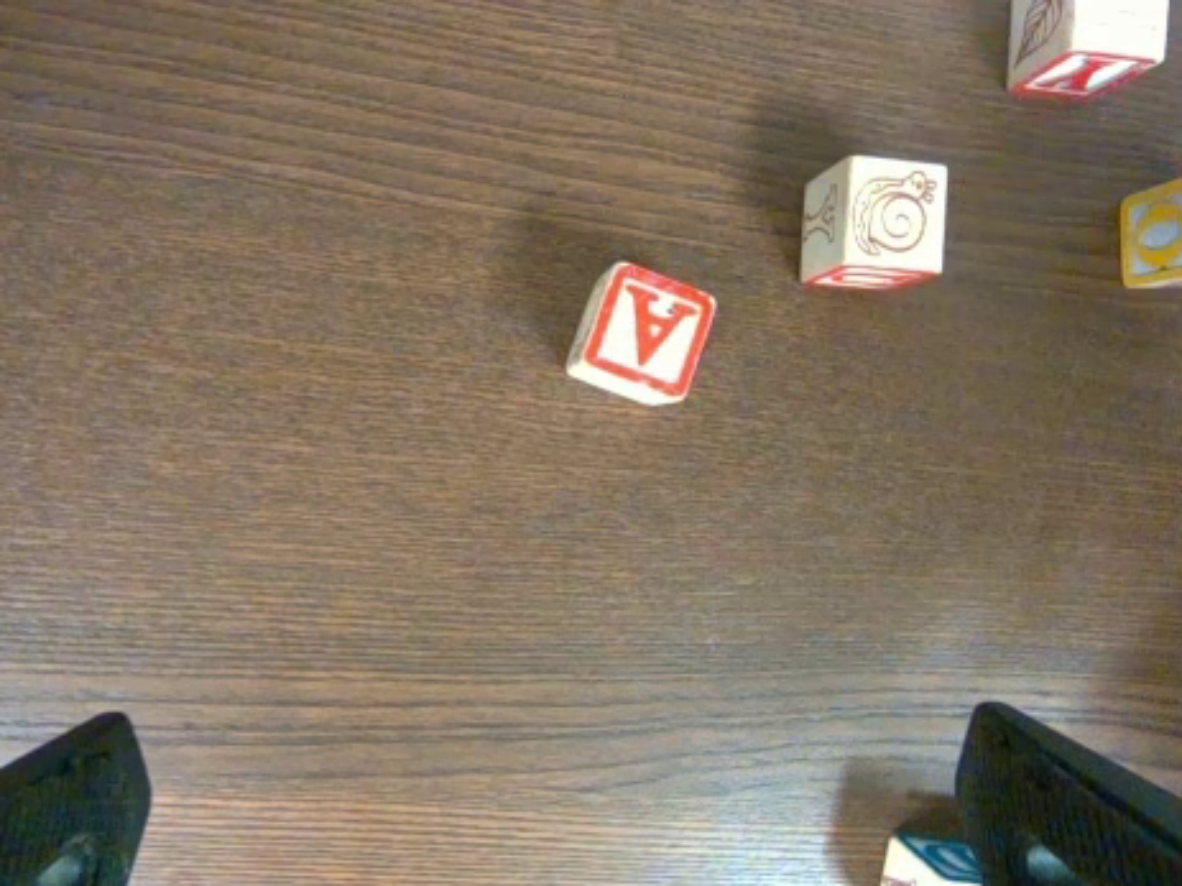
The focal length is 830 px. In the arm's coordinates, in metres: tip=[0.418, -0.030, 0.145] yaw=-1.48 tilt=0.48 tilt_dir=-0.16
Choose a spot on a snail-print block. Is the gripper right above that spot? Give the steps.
Snail-print block: at (876, 202)
Going straight down, the gripper lands at: (487, 577)
Error right in the picture ≈ 0.106 m
Error up in the picture ≈ 0.109 m
Picture right, in the arm's axes = (cos(yaw), sin(yaw)) = (cos(-1.48), sin(-1.48)) = (0.091, -0.996)
Picture up, in the arm's axes = (-sin(yaw), cos(yaw)) = (0.996, 0.091)
Move = error right × picture right + error up × picture up = 0.106 × (0.091, -0.996) + 0.109 × (0.996, 0.091) = (0.118, -0.096) m
Goal = tip + move = (0.418, -0.030) + (0.118, -0.096) = (0.536, -0.126) m
Distance to move = √(0.118² + (-0.096)²) = 0.152 m
Lined up (within 0.02 m)? 0.152 ≥ 0.02, so no
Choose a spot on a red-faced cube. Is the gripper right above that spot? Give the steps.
Red-faced cube: at (649, 315)
Going straight down, the gripper lands at: (487, 577)
Error right in the picture ≈ 0.041 m
Error up in the picture ≈ 0.075 m
Picture right, in the arm's axes = (cos(yaw), sin(yaw)) = (cos(-1.48), sin(-1.48)) = (0.091, -0.996)
Picture up, in the arm's axes = (-sin(yaw), cos(yaw)) = (0.996, 0.091)
Move = error right × picture right + error up × picture up = 0.041 × (0.091, -0.996) + 0.075 × (0.996, 0.091) = (0.078, -0.034) m
Goal = tip + move = (0.418, -0.030) + (0.078, -0.034) = (0.496, -0.064) m
Distance to move = √(0.078² + (-0.034)²) = 0.085 m
Lined up (within 0.02 m)? 0.085 ≥ 0.02, so no
